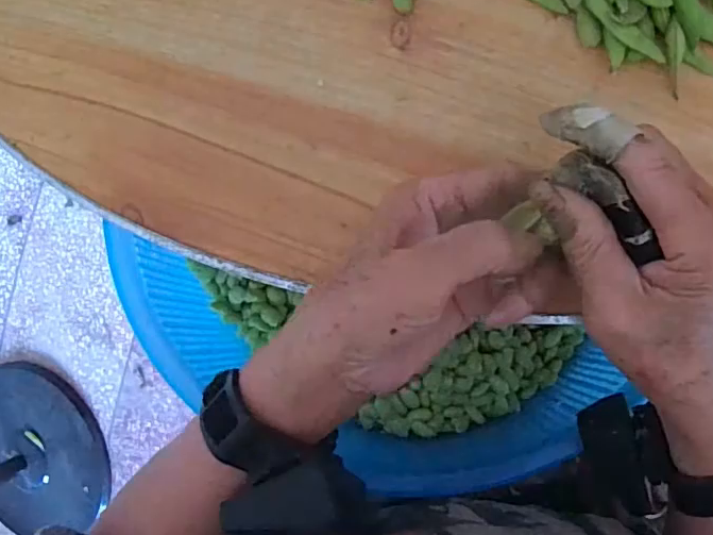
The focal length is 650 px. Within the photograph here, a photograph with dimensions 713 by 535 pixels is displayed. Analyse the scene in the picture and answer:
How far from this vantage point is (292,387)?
0.28 metres

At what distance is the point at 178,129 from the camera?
13.42 inches

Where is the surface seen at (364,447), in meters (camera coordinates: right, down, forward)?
(0.004, 0.120, 0.425)

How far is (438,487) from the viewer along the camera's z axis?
0.37m

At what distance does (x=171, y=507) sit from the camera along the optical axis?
12.30 inches

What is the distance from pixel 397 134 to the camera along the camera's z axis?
0.32 metres

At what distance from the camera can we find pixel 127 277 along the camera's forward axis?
40.3 cm

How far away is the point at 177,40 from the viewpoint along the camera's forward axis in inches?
13.35

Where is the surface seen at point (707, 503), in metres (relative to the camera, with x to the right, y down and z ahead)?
(0.171, 0.119, 0.274)

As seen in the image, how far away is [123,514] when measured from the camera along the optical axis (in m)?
0.32

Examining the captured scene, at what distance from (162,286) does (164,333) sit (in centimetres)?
3.6

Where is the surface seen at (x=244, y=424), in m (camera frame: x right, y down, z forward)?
(-0.052, 0.071, 0.289)

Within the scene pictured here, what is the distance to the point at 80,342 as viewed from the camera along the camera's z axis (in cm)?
116.8
